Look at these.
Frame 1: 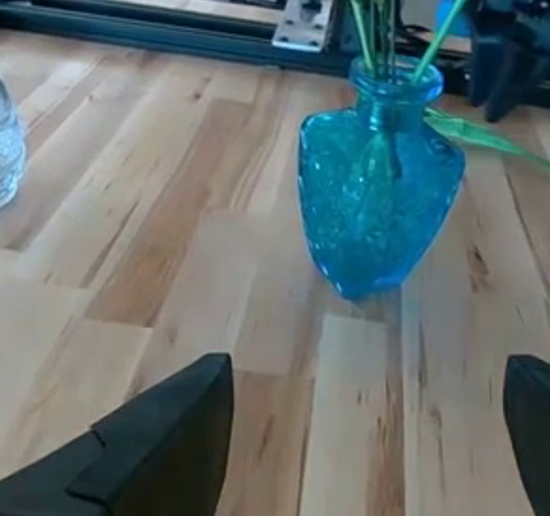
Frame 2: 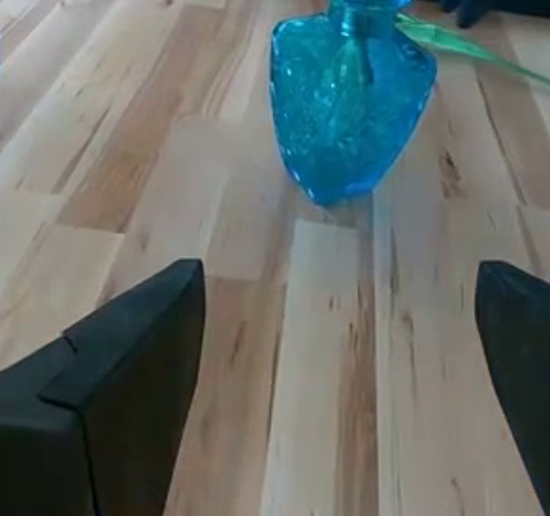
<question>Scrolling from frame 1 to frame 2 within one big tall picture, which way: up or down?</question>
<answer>down</answer>
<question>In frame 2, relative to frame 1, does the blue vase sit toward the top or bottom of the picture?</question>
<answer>top</answer>
